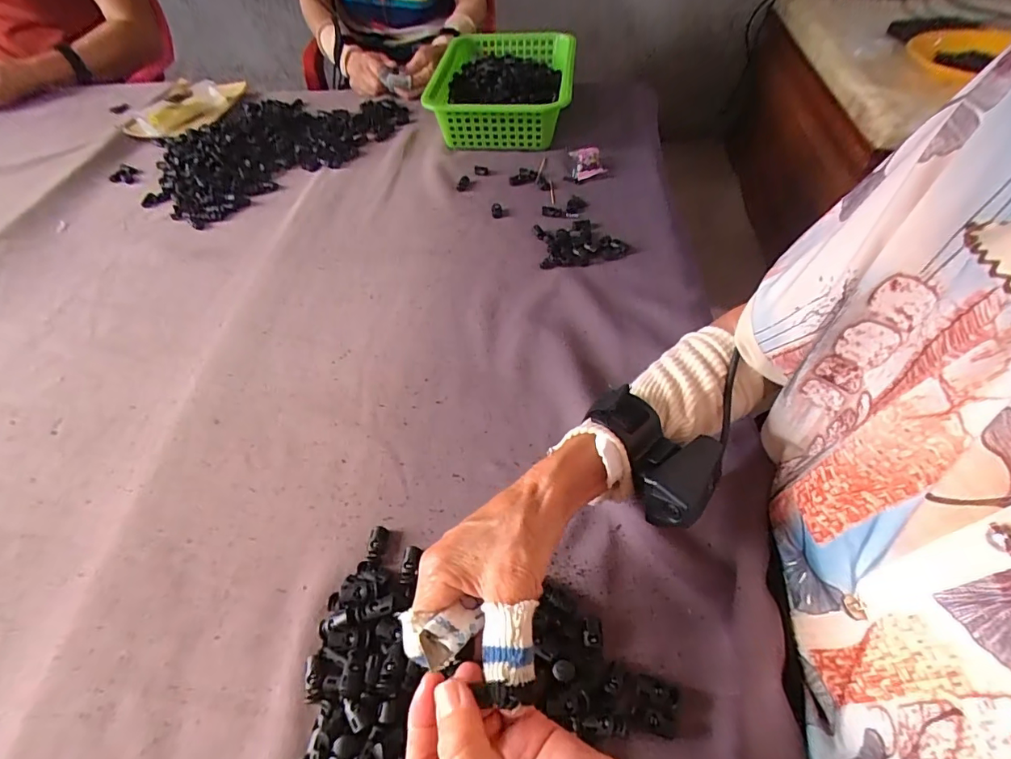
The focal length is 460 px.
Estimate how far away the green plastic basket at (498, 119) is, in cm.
75.8
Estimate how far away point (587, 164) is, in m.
0.666
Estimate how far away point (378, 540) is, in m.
0.357
